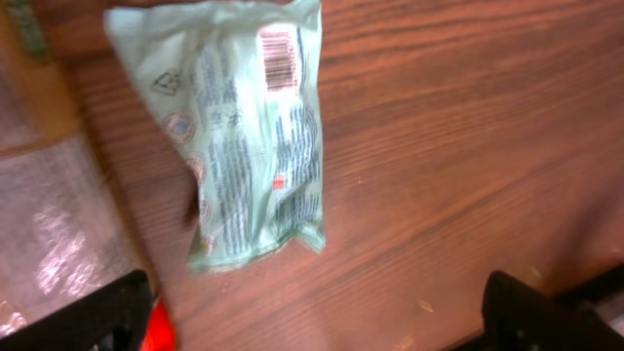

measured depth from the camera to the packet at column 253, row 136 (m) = 0.142
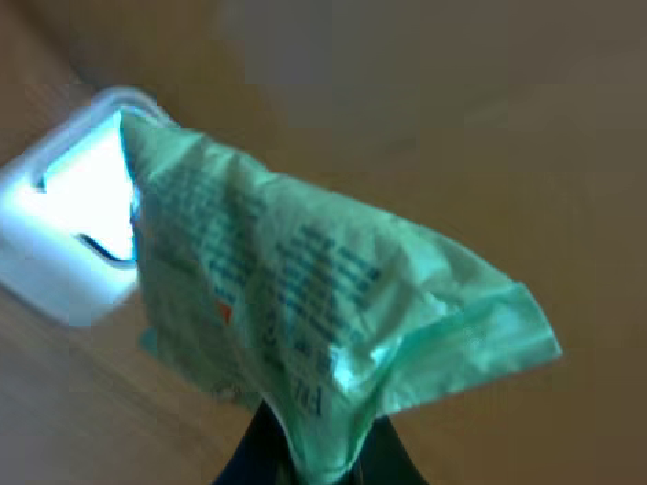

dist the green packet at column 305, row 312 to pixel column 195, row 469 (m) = 0.321
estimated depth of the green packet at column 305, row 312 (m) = 0.078
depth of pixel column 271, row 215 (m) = 0.089
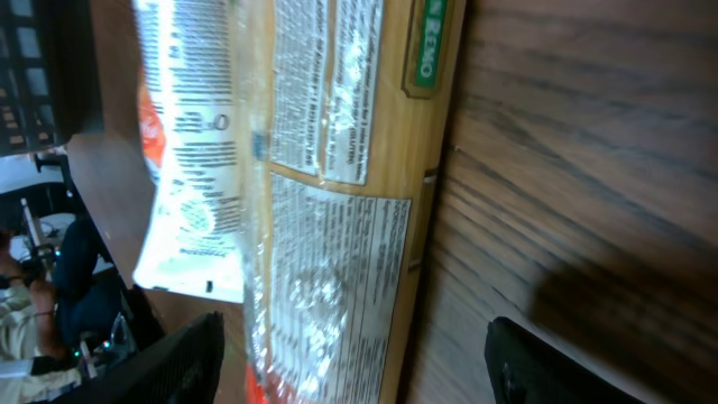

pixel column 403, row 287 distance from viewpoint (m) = 0.114
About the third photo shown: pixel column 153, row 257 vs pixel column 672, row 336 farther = pixel column 153, row 257
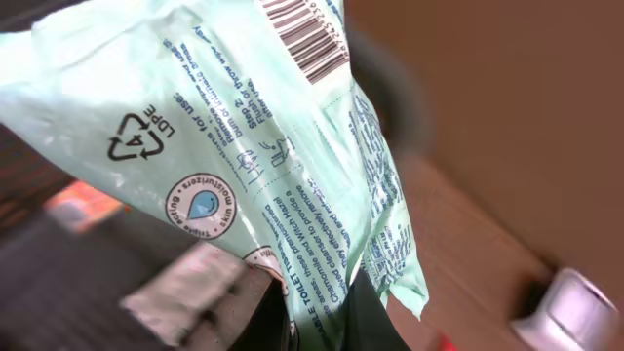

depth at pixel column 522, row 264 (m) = 0.609
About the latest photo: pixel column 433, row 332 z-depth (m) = 0.504
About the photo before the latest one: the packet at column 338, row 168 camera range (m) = 0.099
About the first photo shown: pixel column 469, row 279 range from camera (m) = 0.300
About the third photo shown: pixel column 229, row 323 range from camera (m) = 0.253
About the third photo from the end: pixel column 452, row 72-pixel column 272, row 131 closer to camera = pixel column 452, row 72
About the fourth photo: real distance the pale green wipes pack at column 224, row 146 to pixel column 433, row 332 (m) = 0.540
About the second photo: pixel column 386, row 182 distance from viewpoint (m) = 0.367
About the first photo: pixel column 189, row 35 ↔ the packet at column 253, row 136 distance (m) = 0.050
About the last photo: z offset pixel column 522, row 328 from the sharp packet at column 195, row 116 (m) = 0.450
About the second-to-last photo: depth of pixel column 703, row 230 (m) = 0.074
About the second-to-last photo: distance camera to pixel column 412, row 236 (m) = 0.108
